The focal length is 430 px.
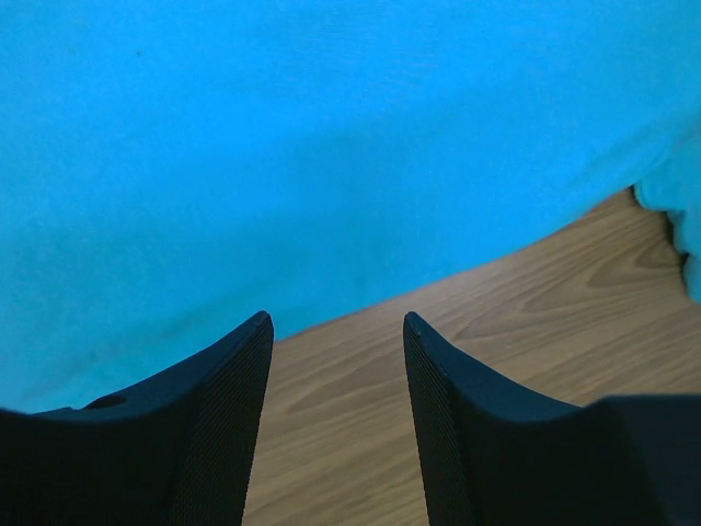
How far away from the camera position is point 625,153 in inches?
9.60

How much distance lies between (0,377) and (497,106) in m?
0.267

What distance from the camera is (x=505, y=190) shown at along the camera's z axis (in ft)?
0.752

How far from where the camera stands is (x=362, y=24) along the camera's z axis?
195 mm

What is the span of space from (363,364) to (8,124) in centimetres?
19.0

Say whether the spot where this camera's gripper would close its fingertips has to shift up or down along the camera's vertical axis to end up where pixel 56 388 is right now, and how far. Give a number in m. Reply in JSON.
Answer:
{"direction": "down", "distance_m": 0.036}

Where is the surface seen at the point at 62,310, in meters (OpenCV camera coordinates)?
(-0.129, 0.019, 0.189)

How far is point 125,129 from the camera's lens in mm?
181

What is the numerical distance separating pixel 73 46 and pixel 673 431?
22.0cm

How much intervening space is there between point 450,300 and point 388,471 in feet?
0.349

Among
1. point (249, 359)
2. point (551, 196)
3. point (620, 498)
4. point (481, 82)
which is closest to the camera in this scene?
point (620, 498)

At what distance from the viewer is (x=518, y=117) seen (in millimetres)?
223

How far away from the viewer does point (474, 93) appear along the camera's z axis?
8.46 inches

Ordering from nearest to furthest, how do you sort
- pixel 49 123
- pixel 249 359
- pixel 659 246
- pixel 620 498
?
pixel 620 498 < pixel 249 359 < pixel 49 123 < pixel 659 246

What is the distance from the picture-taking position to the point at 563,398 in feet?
0.880

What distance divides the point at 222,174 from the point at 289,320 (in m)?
0.077

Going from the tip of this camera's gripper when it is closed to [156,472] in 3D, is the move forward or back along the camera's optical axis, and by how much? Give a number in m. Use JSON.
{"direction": "back", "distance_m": 0.086}

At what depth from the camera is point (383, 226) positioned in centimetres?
21.7

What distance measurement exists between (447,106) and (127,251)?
0.166 m

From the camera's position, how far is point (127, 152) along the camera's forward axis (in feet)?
0.600

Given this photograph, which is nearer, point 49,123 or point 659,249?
point 49,123

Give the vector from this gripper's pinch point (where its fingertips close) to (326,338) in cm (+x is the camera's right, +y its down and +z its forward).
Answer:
(-0.7, 1.7, 7.3)

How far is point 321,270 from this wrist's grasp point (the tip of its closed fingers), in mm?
68

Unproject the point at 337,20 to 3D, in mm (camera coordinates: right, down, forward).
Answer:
(-7, -112, 193)

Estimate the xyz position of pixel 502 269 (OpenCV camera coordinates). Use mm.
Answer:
(83, 0, 239)

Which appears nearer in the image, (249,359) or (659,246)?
(249,359)

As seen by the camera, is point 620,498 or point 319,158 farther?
point 319,158
